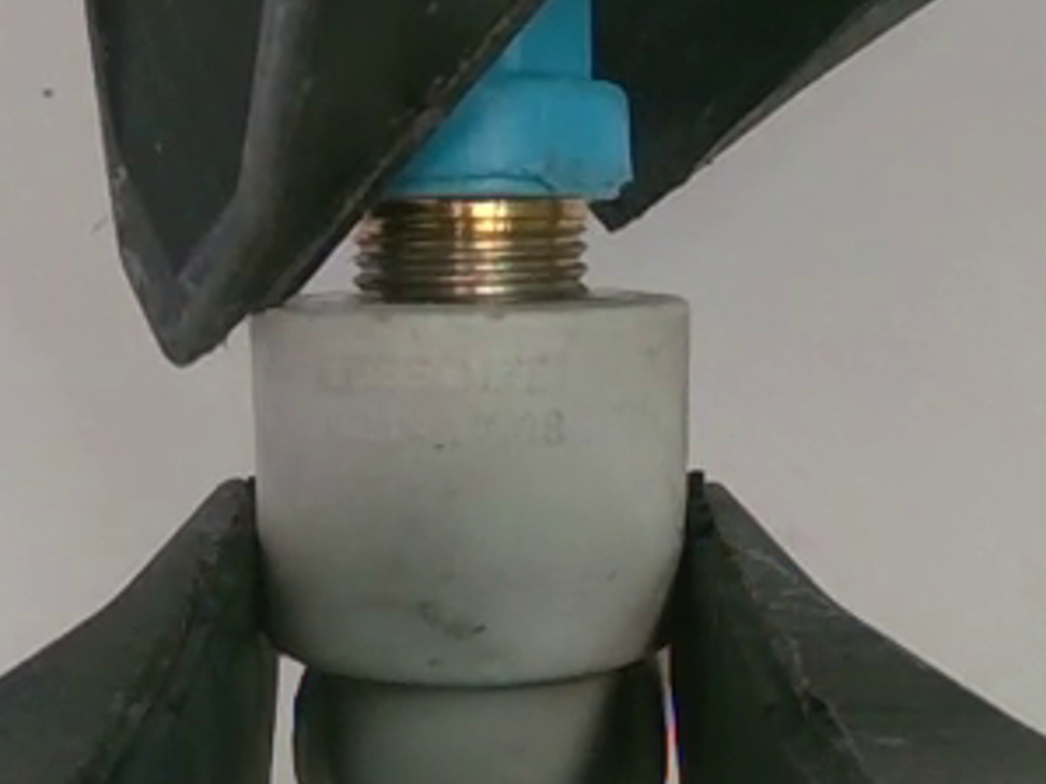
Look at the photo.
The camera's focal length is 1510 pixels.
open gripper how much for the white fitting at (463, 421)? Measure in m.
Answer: 0.036 m.
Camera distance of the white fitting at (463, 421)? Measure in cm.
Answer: 11.9 cm.
